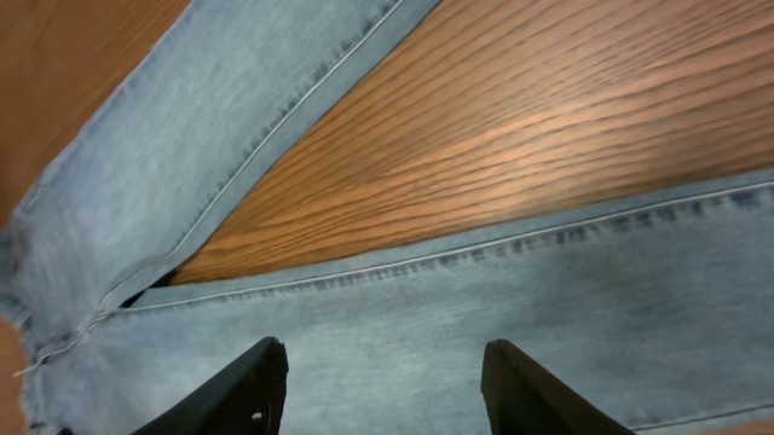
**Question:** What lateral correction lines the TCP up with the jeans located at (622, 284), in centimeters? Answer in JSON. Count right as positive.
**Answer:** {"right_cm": 14.5}

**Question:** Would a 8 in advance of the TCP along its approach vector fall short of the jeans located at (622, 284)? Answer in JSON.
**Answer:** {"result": false}

